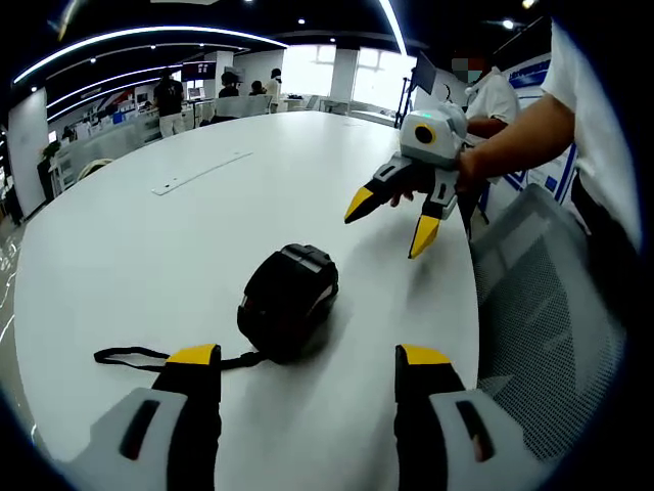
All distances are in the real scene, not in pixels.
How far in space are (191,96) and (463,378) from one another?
12.970ft

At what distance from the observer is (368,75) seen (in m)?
4.166

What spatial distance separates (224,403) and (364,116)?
3.625m

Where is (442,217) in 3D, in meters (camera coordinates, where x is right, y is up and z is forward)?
(0.137, 0.036, 0.208)

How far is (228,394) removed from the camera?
0.134 meters

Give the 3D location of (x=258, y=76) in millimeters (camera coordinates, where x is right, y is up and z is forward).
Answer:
(-1821, 5244, 4746)

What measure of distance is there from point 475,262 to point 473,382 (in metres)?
0.243

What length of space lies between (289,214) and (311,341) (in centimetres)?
20.4

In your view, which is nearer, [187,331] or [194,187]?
[187,331]

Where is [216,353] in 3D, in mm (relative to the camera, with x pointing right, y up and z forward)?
(-53, -53, 93)

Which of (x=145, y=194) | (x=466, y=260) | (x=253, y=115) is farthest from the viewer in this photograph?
(x=253, y=115)

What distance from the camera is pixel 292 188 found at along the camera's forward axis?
397mm

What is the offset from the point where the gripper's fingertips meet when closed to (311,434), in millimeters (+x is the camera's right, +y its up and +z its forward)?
(-9, -81, 4)

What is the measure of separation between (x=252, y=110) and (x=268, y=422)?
1951mm

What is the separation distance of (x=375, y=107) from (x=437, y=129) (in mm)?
5633

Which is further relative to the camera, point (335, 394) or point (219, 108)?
point (219, 108)

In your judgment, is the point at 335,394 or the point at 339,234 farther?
the point at 339,234

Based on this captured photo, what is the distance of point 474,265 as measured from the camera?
1.055ft

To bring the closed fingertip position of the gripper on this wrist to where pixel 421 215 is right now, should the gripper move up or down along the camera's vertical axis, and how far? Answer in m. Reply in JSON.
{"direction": "up", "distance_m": 0.096}

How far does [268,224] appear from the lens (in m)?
0.303

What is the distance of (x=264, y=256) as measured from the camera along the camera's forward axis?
0.838ft

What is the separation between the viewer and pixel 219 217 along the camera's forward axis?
30.3 cm

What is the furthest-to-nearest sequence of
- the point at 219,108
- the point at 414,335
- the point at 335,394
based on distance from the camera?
the point at 219,108 → the point at 414,335 → the point at 335,394

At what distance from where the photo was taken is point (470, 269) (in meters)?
0.288

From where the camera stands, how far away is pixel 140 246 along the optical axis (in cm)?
23.4

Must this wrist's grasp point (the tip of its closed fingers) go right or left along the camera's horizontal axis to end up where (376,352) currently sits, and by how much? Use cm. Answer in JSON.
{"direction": "right", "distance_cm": 5.1}

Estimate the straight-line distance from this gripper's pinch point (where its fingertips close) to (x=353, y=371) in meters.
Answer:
0.073
